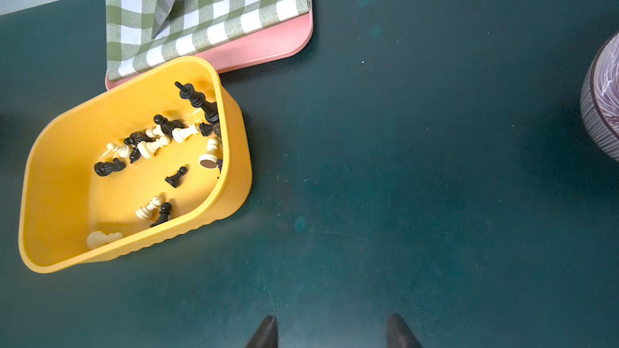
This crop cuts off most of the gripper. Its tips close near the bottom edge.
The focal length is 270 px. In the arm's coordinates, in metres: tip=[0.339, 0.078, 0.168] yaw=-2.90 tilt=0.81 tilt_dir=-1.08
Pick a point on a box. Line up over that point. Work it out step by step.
Box: pixel (61, 179)
Spot straight below the gripper: (367, 299)
Offset right in the image ≈ -0.351 m
Offset up in the image ≈ 0.115 m
Image right, in the arm's axes = (cos(yaw), sin(yaw)) = (cos(-2.90), sin(-2.90)) = (-0.971, -0.239)
Image up, in the arm's axes = (-sin(yaw), cos(yaw)) = (0.239, -0.971)
Move = offset right * image right + offset up * image up = -0.351 * (-0.971, -0.239) + 0.115 * (0.239, -0.971) = (0.368, -0.028) m
Target = tip + move = (0.339, 0.078) + (0.368, -0.028) = (0.707, 0.050) m
Distance to move = sqrt(0.368^2 + (-0.028)^2) = 0.369 m
Already lined up (within 0.02 m)? 0.369 >= 0.02, so no
